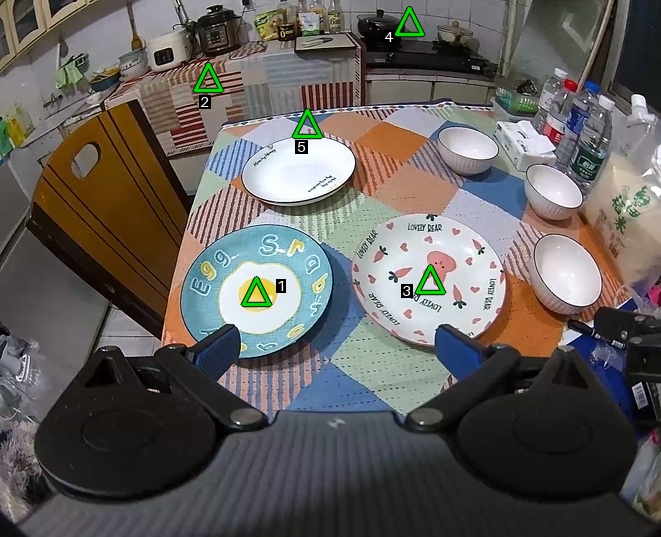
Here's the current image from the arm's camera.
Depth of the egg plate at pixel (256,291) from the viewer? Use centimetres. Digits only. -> 39.2
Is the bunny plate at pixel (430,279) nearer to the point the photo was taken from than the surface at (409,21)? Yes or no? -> Yes
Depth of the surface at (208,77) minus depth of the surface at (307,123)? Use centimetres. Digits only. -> 49.8
